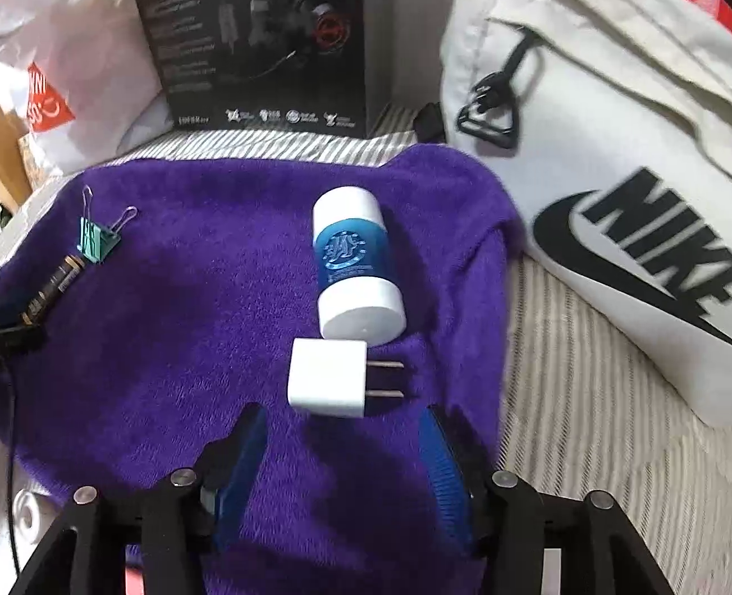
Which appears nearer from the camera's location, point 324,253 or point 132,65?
point 324,253

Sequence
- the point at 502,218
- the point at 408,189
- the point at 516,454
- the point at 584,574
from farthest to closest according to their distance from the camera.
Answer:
the point at 408,189
the point at 502,218
the point at 516,454
the point at 584,574

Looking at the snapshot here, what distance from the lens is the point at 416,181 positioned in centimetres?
18.0

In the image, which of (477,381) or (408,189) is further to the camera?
(408,189)

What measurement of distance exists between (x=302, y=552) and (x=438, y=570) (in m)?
0.054

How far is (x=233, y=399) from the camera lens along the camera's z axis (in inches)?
5.62

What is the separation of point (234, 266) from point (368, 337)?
9.3 cm

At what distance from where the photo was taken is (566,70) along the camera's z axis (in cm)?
11.4

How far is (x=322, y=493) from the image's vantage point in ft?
0.397

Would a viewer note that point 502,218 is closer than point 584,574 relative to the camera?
No

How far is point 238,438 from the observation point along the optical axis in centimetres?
9.0

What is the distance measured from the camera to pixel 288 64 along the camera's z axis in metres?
0.225

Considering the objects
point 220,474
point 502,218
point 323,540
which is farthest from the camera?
point 502,218

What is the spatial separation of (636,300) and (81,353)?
311 millimetres

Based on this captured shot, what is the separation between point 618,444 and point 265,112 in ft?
1.161

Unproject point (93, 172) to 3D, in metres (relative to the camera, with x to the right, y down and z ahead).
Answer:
(-0.228, -0.113, 0.212)

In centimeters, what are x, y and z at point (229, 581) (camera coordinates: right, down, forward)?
(-5.3, 11.3, 9.5)

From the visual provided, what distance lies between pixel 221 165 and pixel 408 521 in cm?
22.0

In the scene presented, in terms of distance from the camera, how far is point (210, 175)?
0.653ft

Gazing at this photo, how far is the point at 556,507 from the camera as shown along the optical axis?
6.7 cm

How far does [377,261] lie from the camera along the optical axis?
146 mm

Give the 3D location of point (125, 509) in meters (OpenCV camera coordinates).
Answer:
(-0.059, 0.052, 0.058)
